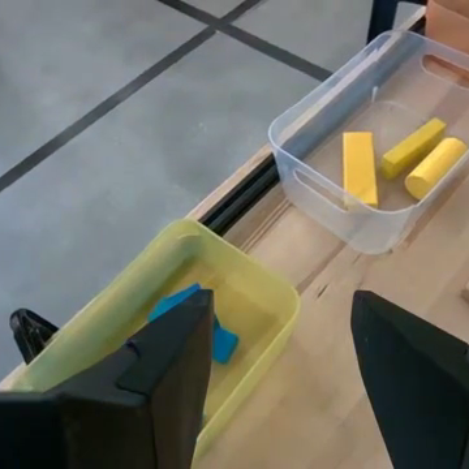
What's the fingertip-to-target distance if the target is the yellow bin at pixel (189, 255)? Tell me briefly.
It's 27.4 cm.
